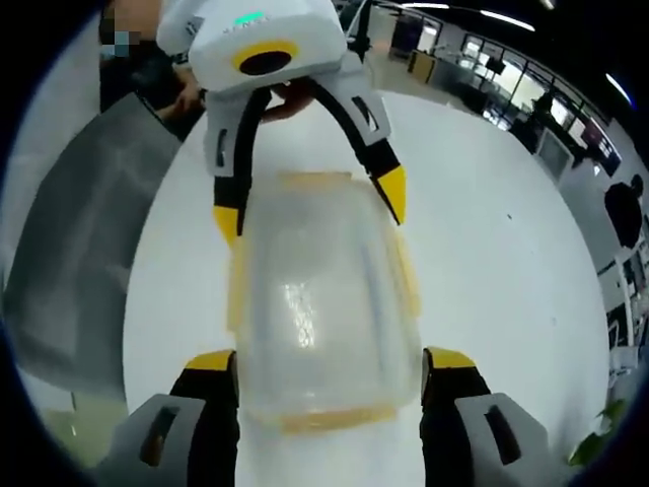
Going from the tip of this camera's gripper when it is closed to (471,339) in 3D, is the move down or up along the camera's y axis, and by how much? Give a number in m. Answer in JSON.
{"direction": "down", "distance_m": 0.043}

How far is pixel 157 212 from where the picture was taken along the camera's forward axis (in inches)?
8.95

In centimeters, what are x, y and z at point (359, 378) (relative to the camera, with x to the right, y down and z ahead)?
(2.3, 9.5, 13.6)

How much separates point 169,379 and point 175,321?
0.063 metres

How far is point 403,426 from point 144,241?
360 millimetres

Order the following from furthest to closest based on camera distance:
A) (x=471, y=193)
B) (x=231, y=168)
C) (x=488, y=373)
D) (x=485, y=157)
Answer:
(x=485, y=157)
(x=471, y=193)
(x=488, y=373)
(x=231, y=168)

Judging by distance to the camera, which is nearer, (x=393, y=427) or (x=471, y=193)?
(x=393, y=427)

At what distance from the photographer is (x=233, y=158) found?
0.426ft

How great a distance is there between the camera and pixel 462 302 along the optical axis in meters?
0.203

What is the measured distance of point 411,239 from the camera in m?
0.238

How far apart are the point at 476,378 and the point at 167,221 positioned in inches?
12.89

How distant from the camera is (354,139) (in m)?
0.127

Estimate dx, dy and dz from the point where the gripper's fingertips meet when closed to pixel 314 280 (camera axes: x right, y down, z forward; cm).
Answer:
(-2.3, -2.9, 5.5)

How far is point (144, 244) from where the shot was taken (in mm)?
203

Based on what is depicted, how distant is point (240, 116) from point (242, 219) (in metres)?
0.079

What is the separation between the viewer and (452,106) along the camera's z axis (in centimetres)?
271.9

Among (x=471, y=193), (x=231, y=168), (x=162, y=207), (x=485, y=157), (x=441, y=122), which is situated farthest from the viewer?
(x=441, y=122)

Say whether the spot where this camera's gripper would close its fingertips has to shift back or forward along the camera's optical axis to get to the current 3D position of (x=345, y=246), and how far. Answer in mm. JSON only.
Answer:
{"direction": "forward", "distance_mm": 68}

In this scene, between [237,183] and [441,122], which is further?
[441,122]

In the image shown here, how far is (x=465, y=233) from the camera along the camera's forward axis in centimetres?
25.3

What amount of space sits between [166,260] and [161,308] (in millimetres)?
58

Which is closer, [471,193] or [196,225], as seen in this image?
[196,225]

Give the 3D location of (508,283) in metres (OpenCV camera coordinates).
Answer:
(0.254, 0.048, 0.220)

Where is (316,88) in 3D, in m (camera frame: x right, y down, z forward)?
(-0.007, -0.101, 0.107)

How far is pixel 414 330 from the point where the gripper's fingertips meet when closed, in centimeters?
9.0

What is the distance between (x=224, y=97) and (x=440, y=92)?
490.1 centimetres

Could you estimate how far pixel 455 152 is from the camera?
1.194 ft
